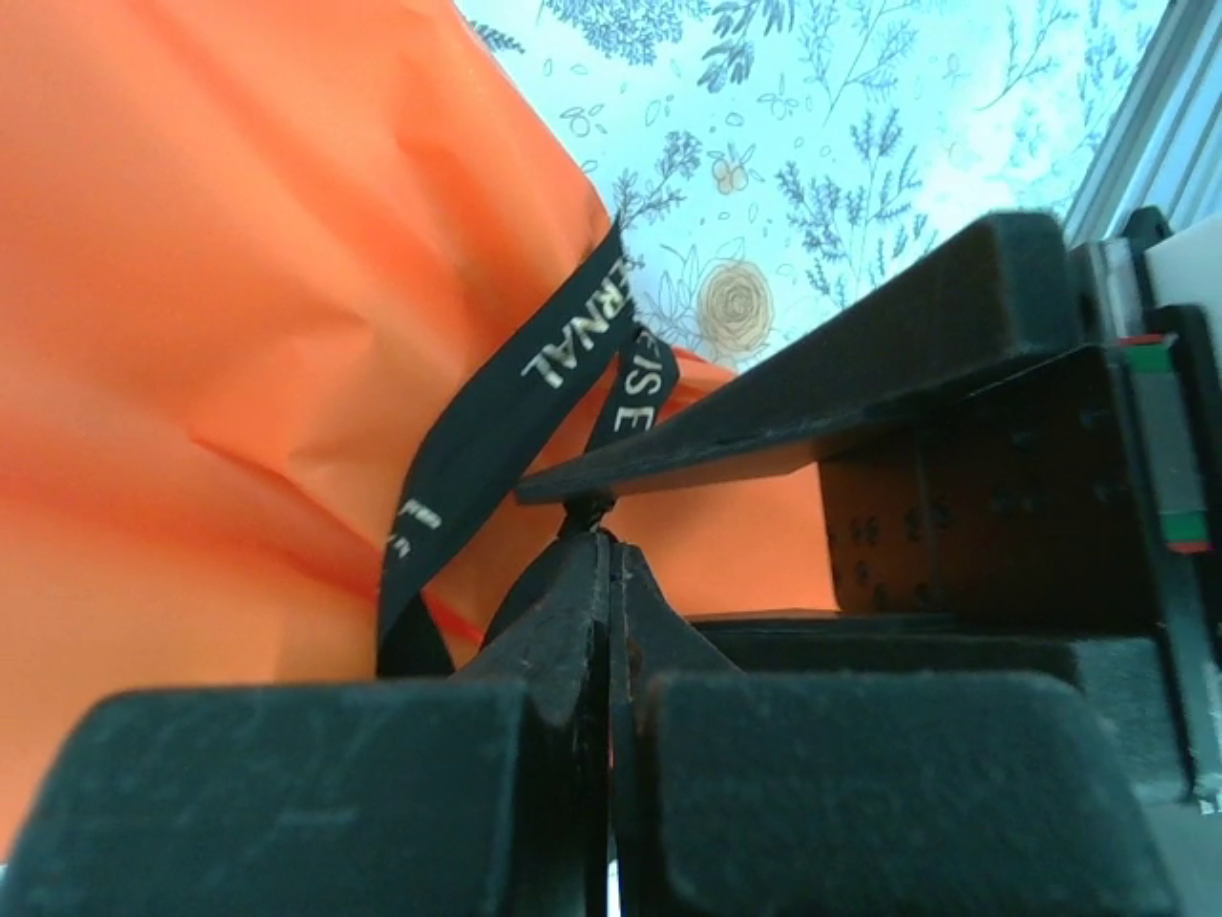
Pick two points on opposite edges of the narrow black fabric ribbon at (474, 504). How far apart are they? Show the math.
Actual size ~ 10.2 cm
Edge pixels: (378, 620), (632, 315)
Apparent size = sqrt((632 - 378)**2 + (620 - 315)**2) = 397 px
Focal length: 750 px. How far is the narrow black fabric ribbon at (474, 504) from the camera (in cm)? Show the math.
Distance = focal length * actual size / apparent size = 750 * 10.2 / 397 = 19.3 cm
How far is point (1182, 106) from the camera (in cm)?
45.5
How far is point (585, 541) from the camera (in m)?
0.15
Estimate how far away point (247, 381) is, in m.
0.17
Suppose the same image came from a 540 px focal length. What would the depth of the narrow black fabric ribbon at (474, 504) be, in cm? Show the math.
Distance = focal length * actual size / apparent size = 540 * 10.2 / 397 = 13.9 cm
